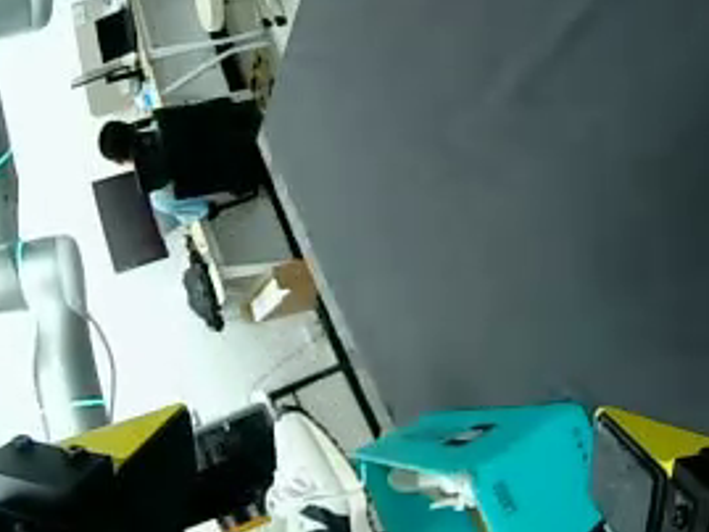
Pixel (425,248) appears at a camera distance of 0.731 metres.
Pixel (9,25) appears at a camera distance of 0.477 metres.
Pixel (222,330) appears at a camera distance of 3.389 metres.
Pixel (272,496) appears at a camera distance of 0.648 metres.
